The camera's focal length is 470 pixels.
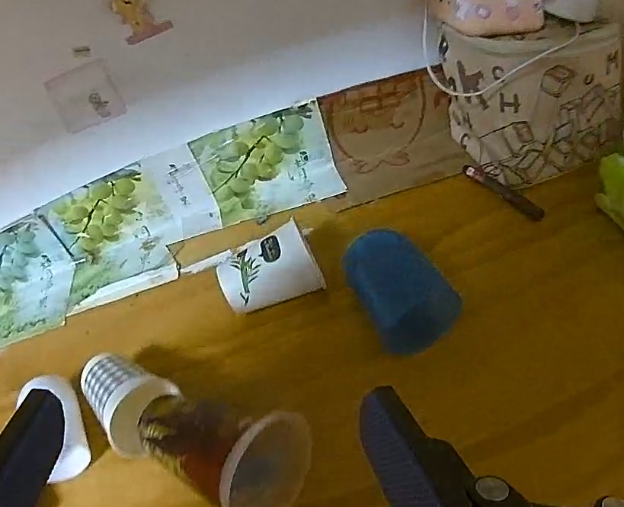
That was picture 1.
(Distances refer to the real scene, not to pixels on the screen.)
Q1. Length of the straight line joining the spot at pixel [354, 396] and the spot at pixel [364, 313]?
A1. 8.3 cm

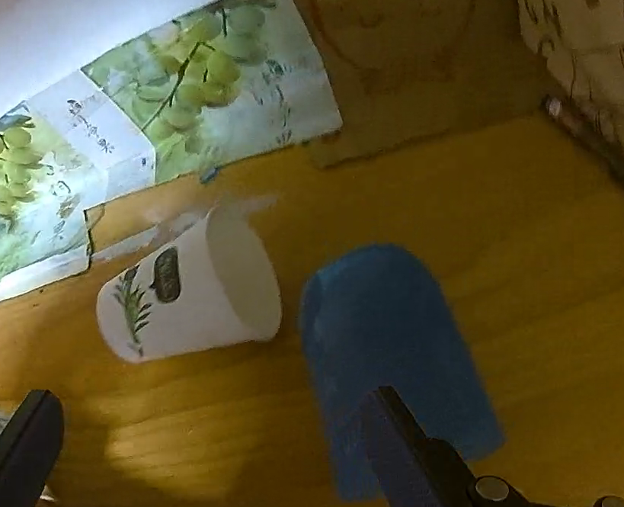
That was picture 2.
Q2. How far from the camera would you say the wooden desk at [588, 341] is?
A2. 20.3 cm

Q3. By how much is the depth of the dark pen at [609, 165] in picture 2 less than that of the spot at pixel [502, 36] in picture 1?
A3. 16.5 cm

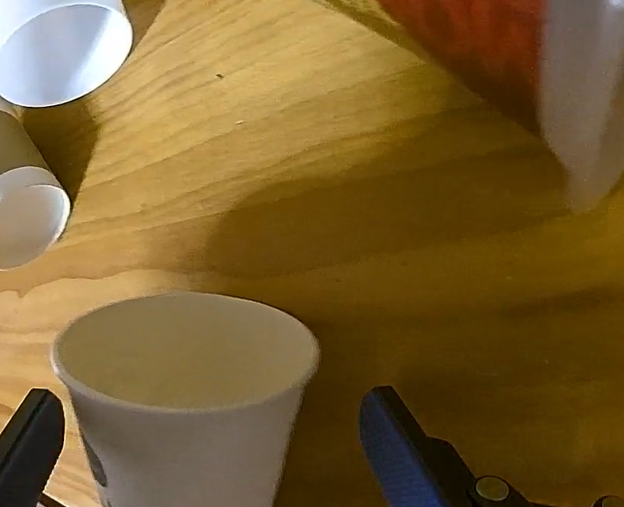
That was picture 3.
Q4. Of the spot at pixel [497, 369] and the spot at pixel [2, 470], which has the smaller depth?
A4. The spot at pixel [2, 470]

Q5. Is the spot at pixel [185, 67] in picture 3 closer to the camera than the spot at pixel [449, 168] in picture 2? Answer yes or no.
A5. Yes

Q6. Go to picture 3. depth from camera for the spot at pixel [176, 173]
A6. 17.0 cm

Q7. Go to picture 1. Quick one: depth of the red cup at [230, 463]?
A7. 25.4 cm

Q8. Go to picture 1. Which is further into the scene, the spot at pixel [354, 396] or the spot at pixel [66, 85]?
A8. The spot at pixel [66, 85]

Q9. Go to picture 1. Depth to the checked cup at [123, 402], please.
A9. 31.8 cm

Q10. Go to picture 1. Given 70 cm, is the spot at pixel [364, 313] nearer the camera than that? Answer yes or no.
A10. Yes

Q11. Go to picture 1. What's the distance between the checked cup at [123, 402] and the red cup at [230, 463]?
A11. 11.4 cm

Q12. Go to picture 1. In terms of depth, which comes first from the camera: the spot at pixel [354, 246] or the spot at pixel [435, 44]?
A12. The spot at pixel [354, 246]

